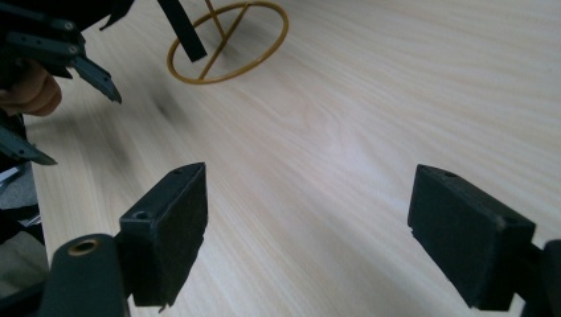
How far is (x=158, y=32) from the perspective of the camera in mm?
426

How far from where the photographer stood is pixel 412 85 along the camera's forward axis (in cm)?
24.1

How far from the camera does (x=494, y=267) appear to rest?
0.214 ft

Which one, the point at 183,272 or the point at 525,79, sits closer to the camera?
the point at 183,272

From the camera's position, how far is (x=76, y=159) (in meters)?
0.31

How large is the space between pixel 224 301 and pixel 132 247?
0.453 feet

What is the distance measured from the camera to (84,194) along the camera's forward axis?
0.27m

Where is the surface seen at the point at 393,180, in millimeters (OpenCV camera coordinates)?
(78, 15, 198)

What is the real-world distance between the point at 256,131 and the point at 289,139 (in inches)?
1.34

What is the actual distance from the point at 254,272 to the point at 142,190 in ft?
0.44

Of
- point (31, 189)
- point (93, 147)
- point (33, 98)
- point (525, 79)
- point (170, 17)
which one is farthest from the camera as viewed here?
point (31, 189)

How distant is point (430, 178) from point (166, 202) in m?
0.07

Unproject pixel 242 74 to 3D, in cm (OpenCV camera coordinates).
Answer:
(-4.0, -9.1, 31.2)

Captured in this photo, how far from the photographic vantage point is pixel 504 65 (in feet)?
0.74

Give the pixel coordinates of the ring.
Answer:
(228, 42)

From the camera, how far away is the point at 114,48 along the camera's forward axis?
0.43 metres

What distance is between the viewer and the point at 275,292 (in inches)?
6.98

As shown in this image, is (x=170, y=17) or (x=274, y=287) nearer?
(x=274, y=287)
